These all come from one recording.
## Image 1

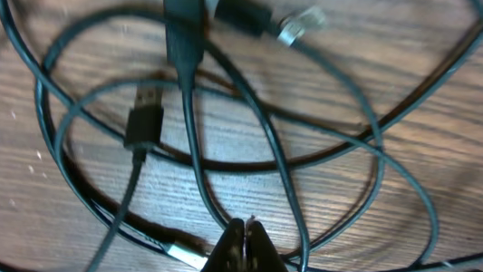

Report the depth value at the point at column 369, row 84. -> 13.4 cm
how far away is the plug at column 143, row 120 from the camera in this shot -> 12.1 cm
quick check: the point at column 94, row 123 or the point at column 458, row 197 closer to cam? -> The point at column 94, row 123
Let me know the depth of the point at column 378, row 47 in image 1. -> 12.6 cm
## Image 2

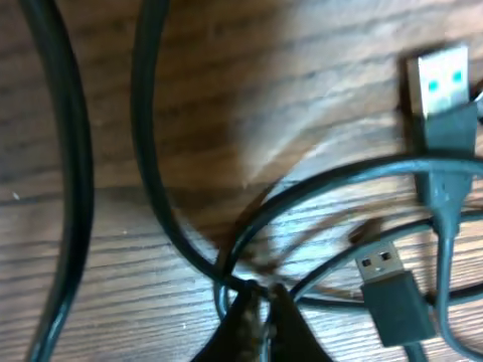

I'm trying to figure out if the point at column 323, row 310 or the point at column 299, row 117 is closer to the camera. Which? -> The point at column 299, row 117
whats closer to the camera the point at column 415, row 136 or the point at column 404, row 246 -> The point at column 415, row 136
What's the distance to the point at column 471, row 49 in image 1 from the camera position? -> 12.5 cm
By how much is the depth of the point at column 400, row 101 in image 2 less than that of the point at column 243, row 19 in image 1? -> 3.8 cm
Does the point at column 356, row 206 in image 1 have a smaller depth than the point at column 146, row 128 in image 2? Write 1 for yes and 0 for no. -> 0
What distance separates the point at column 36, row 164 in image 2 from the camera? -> 7.9 cm
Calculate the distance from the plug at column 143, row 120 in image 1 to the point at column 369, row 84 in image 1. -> 10.1 cm
